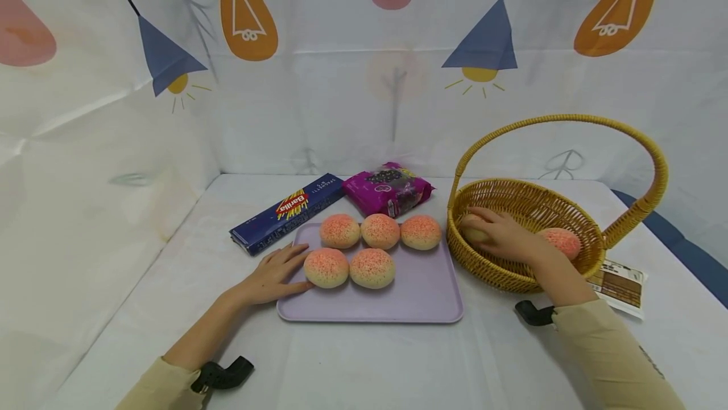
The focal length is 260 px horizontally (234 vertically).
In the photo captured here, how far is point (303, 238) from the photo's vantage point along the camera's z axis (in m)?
0.529

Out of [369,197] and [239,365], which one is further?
[369,197]

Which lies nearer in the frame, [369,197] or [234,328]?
[234,328]

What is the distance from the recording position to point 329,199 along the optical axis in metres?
0.596

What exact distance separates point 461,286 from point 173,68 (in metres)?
0.673

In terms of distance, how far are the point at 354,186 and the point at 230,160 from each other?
0.347 m

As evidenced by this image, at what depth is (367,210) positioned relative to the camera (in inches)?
21.48

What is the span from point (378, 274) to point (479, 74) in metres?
0.452

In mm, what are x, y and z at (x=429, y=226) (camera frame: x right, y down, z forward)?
(116, 41, 467)

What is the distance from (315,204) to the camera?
574 millimetres

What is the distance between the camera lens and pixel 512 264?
47.3 centimetres

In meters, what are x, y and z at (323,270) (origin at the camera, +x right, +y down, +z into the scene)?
(-0.064, 0.112, 0.409)

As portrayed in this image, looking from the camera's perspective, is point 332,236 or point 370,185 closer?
point 332,236

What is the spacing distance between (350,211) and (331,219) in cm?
11.2

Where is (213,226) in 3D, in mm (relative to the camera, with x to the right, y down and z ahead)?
(-320, 49, 554)

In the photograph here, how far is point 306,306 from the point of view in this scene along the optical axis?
1.406 ft

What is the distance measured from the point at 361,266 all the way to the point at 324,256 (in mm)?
63

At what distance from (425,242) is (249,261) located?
1.101 feet

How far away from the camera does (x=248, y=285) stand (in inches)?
16.11

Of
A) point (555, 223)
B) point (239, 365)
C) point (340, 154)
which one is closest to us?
point (239, 365)

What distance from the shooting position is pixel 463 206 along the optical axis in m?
0.560

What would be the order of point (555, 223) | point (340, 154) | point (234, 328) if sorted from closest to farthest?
point (234, 328), point (555, 223), point (340, 154)

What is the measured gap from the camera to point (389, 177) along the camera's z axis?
22.61 inches
